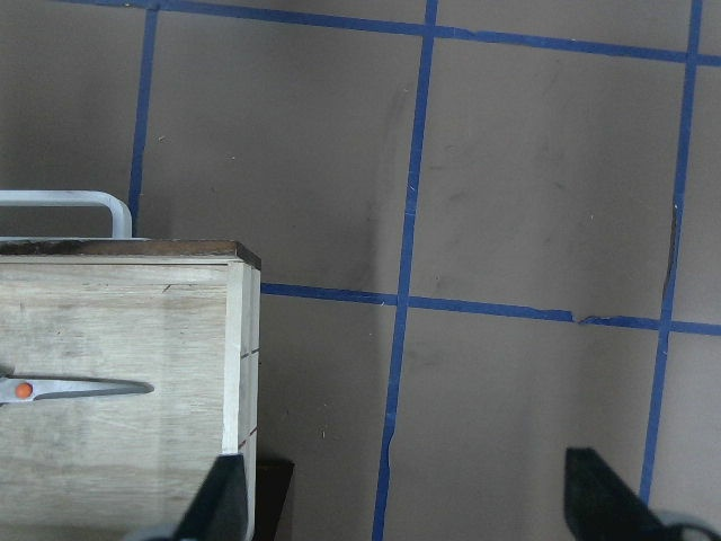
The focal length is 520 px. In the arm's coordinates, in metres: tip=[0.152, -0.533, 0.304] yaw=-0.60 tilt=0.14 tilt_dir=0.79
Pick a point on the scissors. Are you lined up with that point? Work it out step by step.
Scissors: at (16, 389)
Spot straight below the gripper: (371, 347)
Gap right in the picture ~ -0.236 m
Gap up in the picture ~ -0.009 m
Picture right, in the arm's axes = (cos(yaw), sin(yaw)) = (cos(-0.60), sin(-0.60)) = (0.825, -0.565)
Picture up, in the arm's axes = (-sin(yaw), cos(yaw)) = (0.565, 0.825)
Move = gap right * picture right + gap up * picture up = -0.236 * (0.825, -0.565) + (-0.009) * (0.565, 0.825) = (-0.200, 0.126) m
Target = tip + move = (0.152, -0.533) + (-0.200, 0.126) = (-0.048, -0.407) m
Distance to move = sqrt((-0.200)**2 + 0.126**2) = 0.236 m
Lined up (within 0.02 m)? 0.236 >= 0.02, so no
